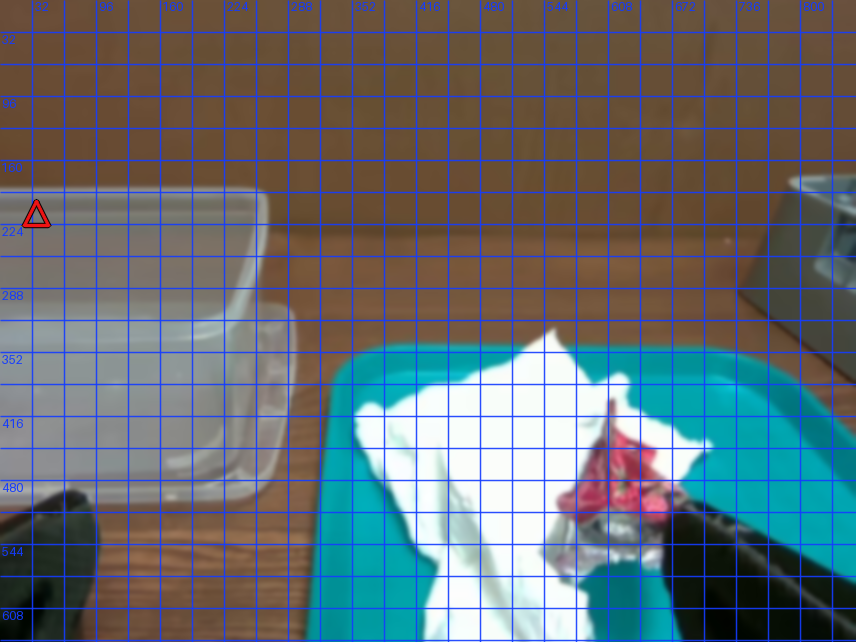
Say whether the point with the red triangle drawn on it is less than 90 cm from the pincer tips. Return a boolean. True
